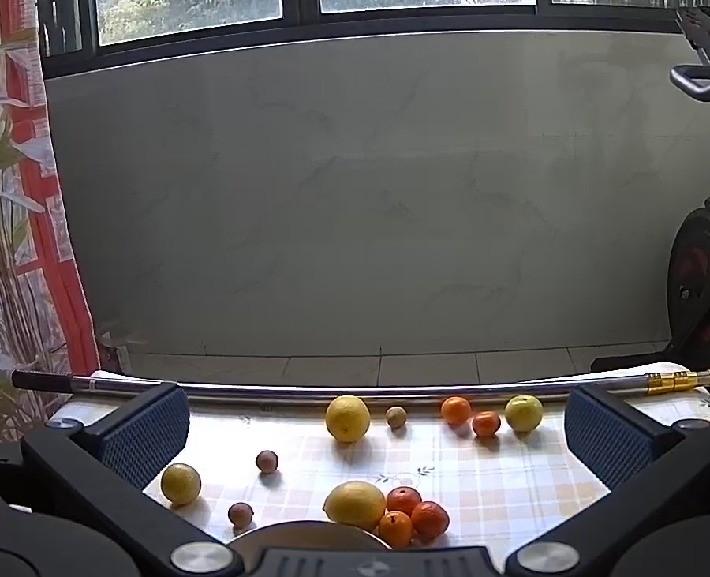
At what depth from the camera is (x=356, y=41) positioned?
1539mm

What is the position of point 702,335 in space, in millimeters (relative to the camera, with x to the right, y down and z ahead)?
(895, 137, 1338)

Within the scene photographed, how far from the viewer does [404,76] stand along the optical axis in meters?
1.559

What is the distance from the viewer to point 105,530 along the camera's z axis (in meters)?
0.067

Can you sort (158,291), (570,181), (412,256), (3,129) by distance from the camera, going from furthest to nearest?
1. (158,291)
2. (412,256)
3. (570,181)
4. (3,129)

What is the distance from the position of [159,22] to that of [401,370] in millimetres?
1369

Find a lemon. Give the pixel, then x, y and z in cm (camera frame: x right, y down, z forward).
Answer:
(355, 503), at (-0.1, 21.1, 55.5)

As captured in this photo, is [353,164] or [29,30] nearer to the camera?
[29,30]

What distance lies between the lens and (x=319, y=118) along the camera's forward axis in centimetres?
163.1

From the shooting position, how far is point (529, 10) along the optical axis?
1561 millimetres

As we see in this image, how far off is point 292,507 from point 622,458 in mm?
569

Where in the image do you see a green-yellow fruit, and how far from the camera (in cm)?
[523,412], 68.6 cm

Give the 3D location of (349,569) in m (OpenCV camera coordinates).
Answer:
(-0.001, 0.030, 0.058)

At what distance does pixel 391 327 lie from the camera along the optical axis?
6.092 ft

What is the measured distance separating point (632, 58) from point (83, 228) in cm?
181.3

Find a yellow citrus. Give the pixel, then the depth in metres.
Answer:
(347,417), 0.700 metres

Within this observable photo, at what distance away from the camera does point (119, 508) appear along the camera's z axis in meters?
0.069

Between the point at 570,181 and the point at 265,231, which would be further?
the point at 265,231

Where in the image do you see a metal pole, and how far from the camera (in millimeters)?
(379, 393), 784 millimeters

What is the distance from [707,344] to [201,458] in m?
1.243

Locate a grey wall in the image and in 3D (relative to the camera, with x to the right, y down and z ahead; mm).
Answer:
(379, 195), at (69, -269, 1698)

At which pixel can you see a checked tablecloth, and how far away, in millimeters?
(505, 479), 627 millimeters

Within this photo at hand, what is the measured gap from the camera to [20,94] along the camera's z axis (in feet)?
3.371
